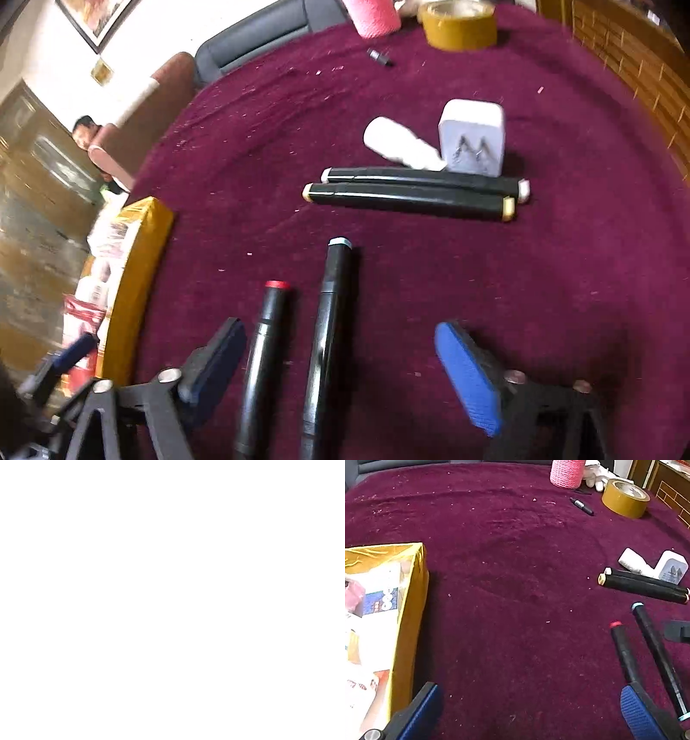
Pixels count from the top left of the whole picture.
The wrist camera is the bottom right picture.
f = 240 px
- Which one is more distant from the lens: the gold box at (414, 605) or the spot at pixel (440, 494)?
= spot at pixel (440, 494)
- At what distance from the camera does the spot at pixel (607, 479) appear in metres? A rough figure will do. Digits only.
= 0.54
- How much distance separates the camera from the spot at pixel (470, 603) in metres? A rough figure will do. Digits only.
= 0.25
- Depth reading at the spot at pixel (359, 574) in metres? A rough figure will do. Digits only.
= 0.24
